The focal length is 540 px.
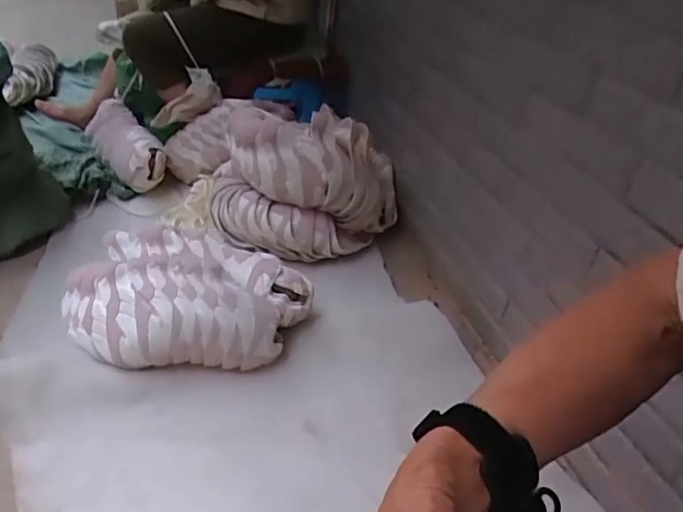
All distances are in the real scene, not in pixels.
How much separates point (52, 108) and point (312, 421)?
1.532 metres

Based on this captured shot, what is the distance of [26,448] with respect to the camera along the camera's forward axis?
2.633 ft

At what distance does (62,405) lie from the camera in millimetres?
853

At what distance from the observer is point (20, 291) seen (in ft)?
3.766

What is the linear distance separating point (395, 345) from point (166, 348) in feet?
1.464

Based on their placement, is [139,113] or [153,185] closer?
[153,185]

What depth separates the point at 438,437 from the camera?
0.929 feet

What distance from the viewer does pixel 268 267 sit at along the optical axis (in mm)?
1011

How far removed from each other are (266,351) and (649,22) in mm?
732

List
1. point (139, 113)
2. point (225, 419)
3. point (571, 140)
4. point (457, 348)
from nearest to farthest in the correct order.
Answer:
point (571, 140) < point (225, 419) < point (457, 348) < point (139, 113)

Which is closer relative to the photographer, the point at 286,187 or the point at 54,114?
the point at 286,187

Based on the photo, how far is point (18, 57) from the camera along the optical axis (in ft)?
7.211

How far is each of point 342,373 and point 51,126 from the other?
1.479 m

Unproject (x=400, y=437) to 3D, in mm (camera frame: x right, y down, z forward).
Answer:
(99, 307, 921)

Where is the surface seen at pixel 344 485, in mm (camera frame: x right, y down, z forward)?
(4, 354, 833)

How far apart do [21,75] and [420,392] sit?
195.6 centimetres

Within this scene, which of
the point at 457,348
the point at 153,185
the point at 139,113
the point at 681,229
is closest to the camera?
the point at 681,229

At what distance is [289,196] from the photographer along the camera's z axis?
1203 mm

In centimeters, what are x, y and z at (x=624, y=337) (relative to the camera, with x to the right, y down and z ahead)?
(16.4, 4.8, 32.7)

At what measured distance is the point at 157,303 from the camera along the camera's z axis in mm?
896

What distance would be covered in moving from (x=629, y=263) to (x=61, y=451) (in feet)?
2.802

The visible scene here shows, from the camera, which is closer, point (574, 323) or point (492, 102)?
point (574, 323)

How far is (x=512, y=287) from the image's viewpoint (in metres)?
0.971
